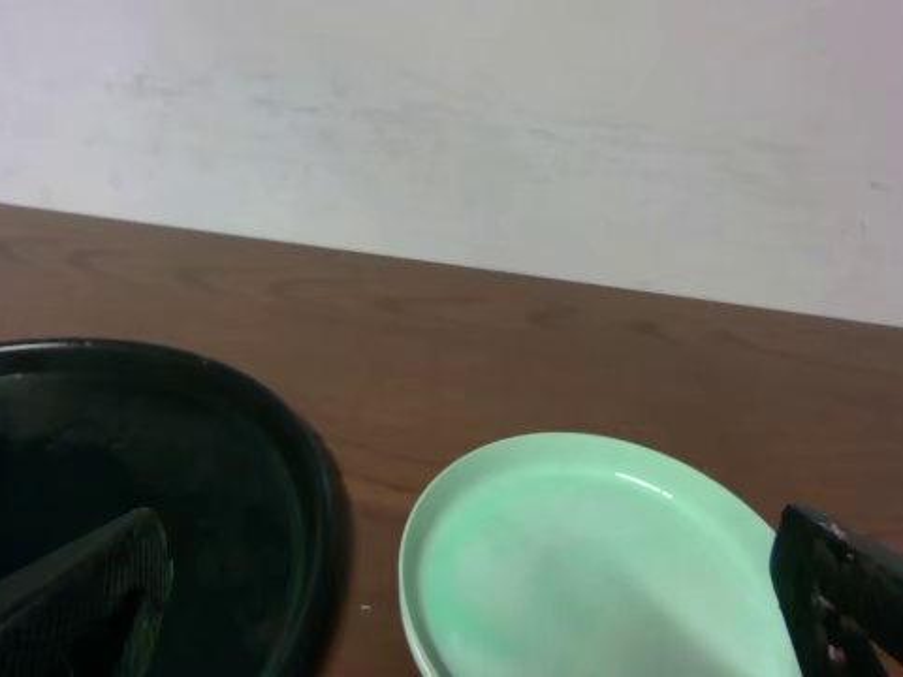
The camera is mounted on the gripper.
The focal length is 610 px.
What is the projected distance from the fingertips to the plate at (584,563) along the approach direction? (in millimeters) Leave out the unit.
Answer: 154
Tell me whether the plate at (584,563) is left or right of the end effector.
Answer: right
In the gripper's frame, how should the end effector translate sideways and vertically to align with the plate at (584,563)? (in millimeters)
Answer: 60 right and 154 down
